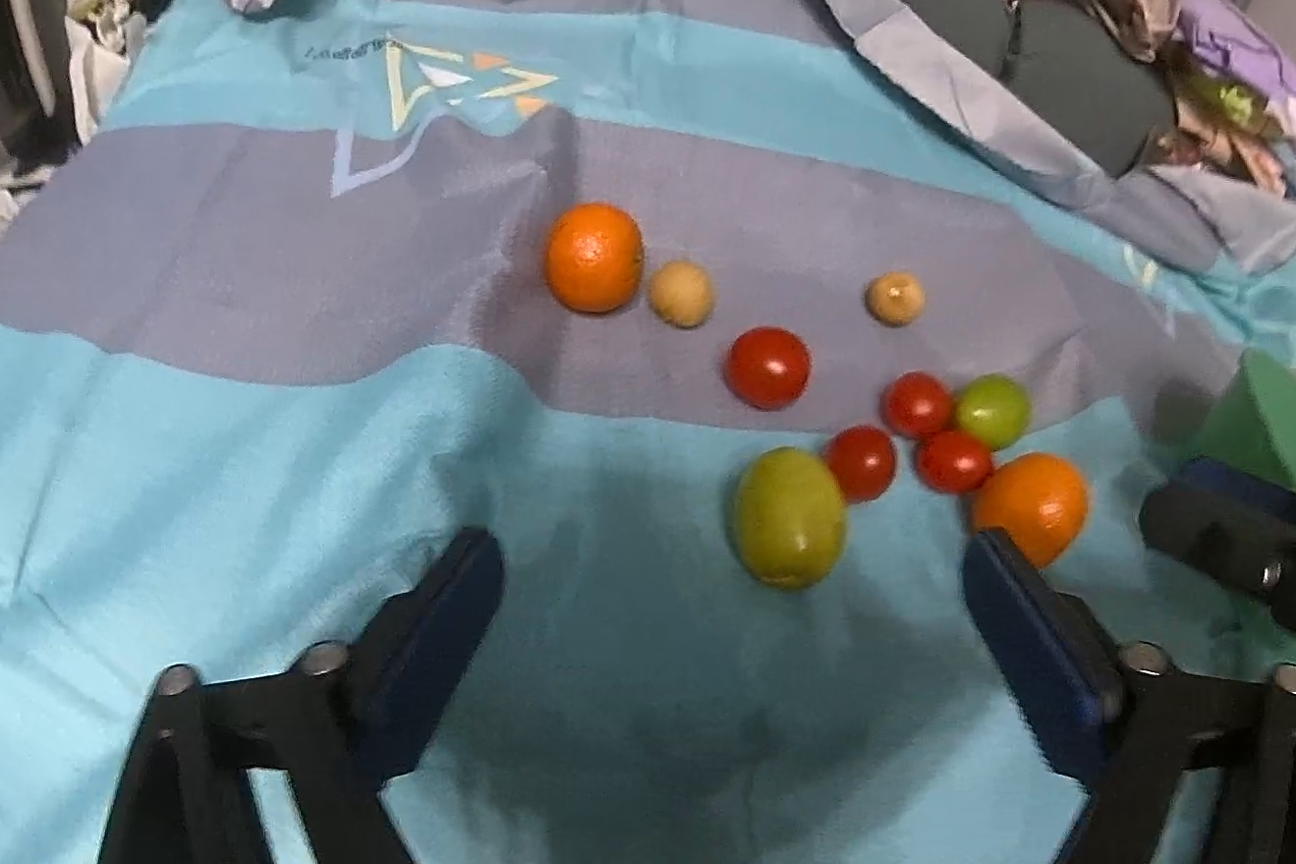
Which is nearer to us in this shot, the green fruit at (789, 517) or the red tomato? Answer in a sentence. The green fruit is closer to the camera.
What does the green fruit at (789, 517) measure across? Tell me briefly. Maybe 36 mm.
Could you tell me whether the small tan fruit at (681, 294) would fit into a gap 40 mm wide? yep
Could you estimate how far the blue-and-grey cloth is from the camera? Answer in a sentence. I'd estimate 150 mm.
